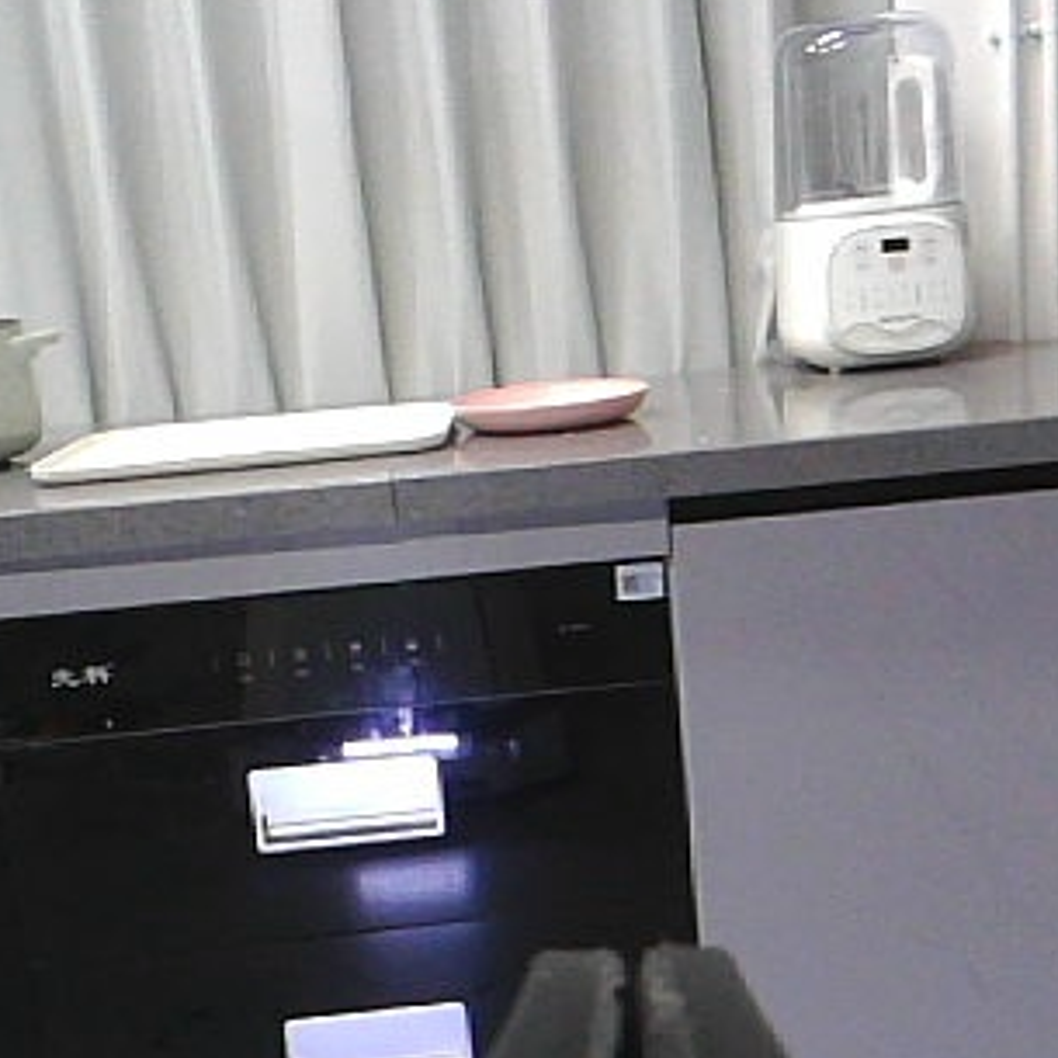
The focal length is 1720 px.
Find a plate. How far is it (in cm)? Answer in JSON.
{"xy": [570, 404], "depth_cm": 157.1}
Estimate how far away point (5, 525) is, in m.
1.400
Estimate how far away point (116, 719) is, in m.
1.463
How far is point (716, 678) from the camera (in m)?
1.478
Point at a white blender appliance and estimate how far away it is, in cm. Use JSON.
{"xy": [868, 216], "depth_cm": 180.2}
